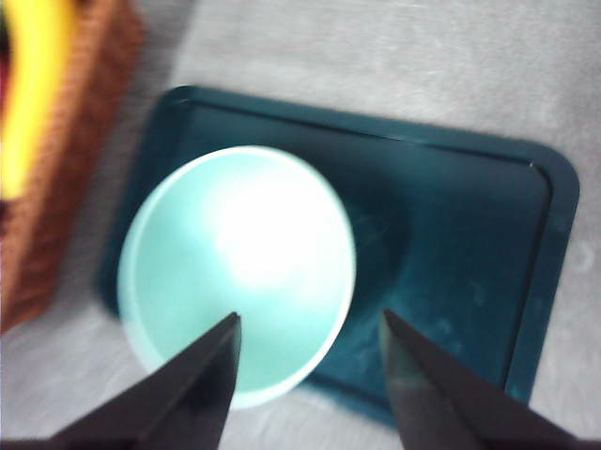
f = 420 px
Please find the distance between the banana located at <33, 103> and the gripper's fingertips.
About 25.5 centimeters.
From the jaws, how far left or right is the bowl located at <235, 271>?
My estimate is 4.6 centimeters left.
Advance the TCP 8.7 centimeters along its approach direction: would it remain short of the bowl located at <235, 271>? Answer yes or no.
yes
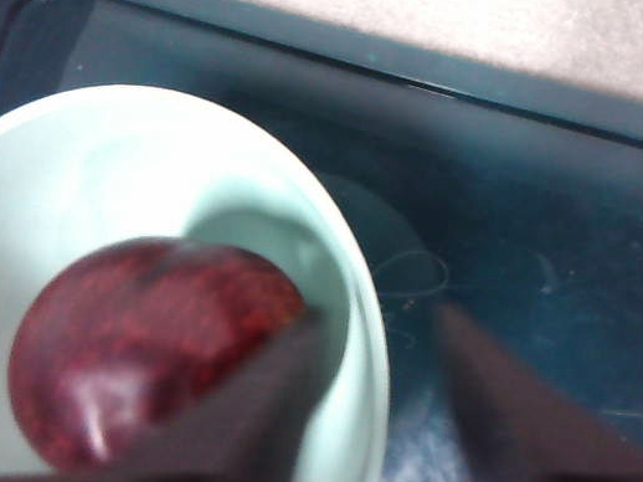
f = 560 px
Please find the distance between the glossy maroon plum located at <147, 353> and the gripper's fingertips.
About 4.8 centimeters.
